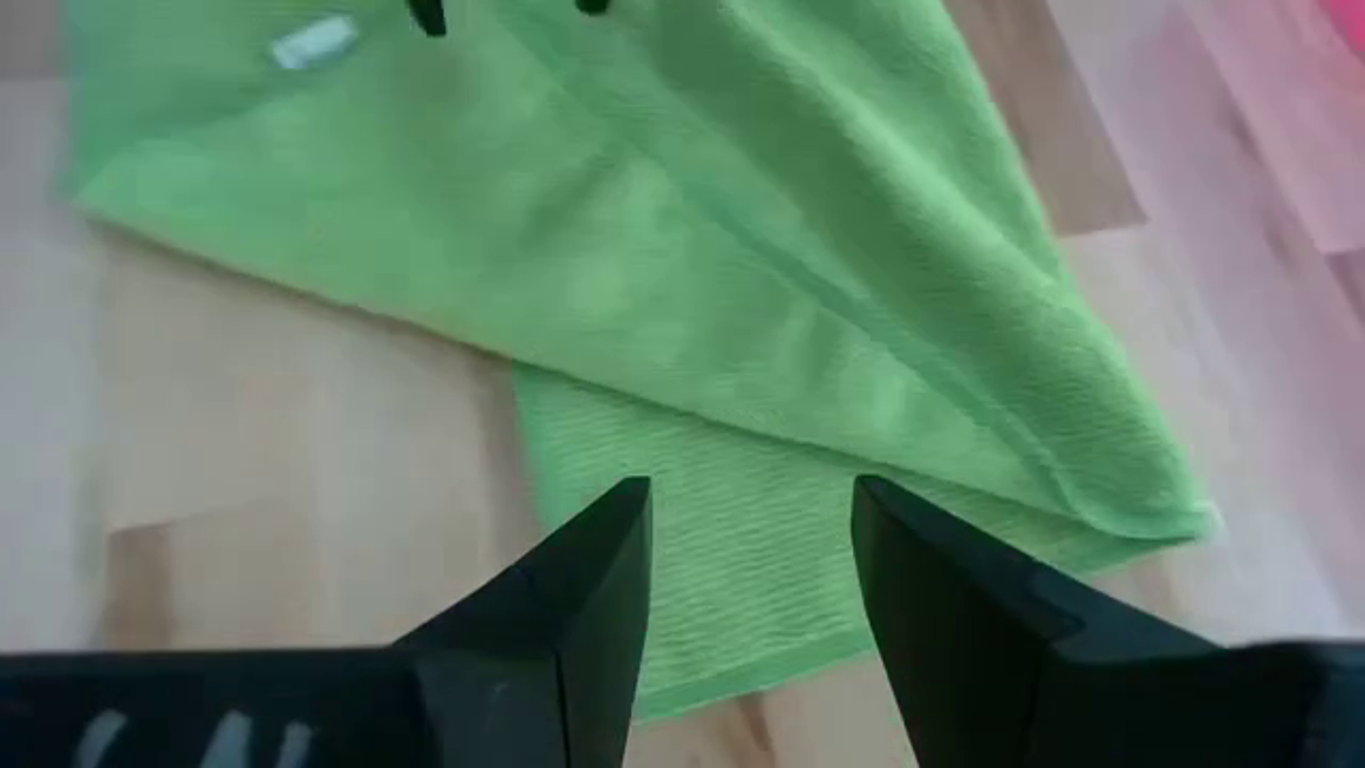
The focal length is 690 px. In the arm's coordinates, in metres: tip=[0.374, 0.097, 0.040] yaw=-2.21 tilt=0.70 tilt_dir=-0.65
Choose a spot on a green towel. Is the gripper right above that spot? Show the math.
Green towel: pixel (679, 195)
Spot straight below the gripper: (733, 542)
Offset right in the picture ≈ -0.013 m
Offset up in the picture ≈ 0.089 m
Picture right, in the arm's axes = (cos(yaw), sin(yaw)) = (cos(-2.21), sin(-2.21)) = (-0.597, -0.803)
Picture up, in the arm's axes = (-sin(yaw), cos(yaw)) = (0.803, -0.597)
Move = offset right · picture right + offset up · picture up = -0.013 · (-0.597, -0.803) + 0.089 · (0.803, -0.597) = (0.079, -0.043) m
New position = tip + move = (0.374, 0.097) + (0.079, -0.043) = (0.453, 0.054) m
Length of the move = √(0.079² + (-0.043)²) = 0.090 m
Lined up (within 0.02 m)? 0.090 ≥ 0.02, so no
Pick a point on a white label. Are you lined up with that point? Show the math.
White label: pixel (325, 39)
Spot straight below the gripper: (733, 542)
Offset right in the picture ≈ -0.106 m
Offset up in the picture ≈ 0.127 m
Picture right, in the arm's axes = (cos(yaw), sin(yaw)) = (cos(-2.21), sin(-2.21)) = (-0.597, -0.803)
Picture up, in the arm's axes = (-sin(yaw), cos(yaw)) = (0.803, -0.597)
Move = offset right · picture right + offset up · picture up = -0.106 · (-0.597, -0.803) + 0.127 · (0.803, -0.597) = (0.165, 0.009) m
New position = tip + move = (0.374, 0.097) + (0.165, 0.009) = (0.539, 0.106) m
Length of the move = √(0.165² + 0.009²) = 0.165 m
Lined up (within 0.02 m)? 0.165 ≥ 0.02, so no
